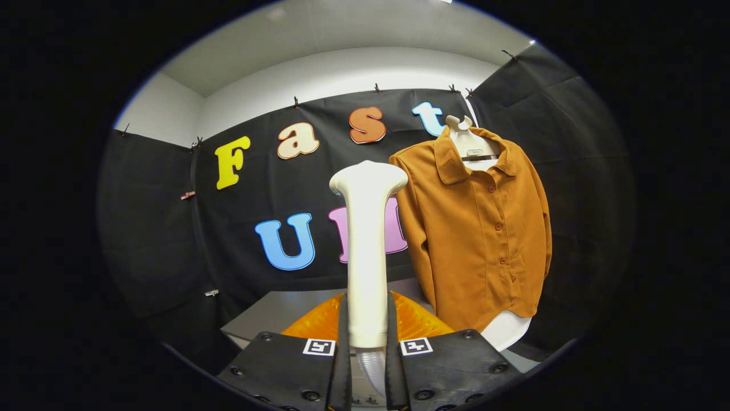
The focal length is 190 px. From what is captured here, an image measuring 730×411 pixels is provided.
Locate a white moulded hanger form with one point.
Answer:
(470, 142)

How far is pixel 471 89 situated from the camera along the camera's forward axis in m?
0.925

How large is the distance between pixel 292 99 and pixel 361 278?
124.9 cm

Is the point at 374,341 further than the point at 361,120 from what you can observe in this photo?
No

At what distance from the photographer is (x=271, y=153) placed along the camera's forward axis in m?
0.858

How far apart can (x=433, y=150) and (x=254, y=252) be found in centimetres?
96.4

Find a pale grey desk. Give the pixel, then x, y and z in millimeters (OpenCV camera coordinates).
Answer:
[274, 311], at (-269, 319, 409)

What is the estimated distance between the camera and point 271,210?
0.856 m

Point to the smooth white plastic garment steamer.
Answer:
(366,251)

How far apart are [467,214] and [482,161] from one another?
0.162 m

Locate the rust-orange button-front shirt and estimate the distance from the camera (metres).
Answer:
(479, 228), 0.366 metres

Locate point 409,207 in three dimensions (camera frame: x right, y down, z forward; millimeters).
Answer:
(85, -14, 389)

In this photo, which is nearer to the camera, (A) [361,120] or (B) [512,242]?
(B) [512,242]

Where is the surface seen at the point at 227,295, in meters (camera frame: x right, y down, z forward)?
(-0.870, 0.578, 0.784)

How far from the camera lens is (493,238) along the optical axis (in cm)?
36.1

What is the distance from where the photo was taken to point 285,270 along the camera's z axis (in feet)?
2.816

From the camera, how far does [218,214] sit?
0.808m

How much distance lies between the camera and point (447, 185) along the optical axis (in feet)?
1.242

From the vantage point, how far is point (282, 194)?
2.839ft

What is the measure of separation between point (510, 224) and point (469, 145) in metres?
0.242

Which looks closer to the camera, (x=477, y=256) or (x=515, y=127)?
(x=477, y=256)
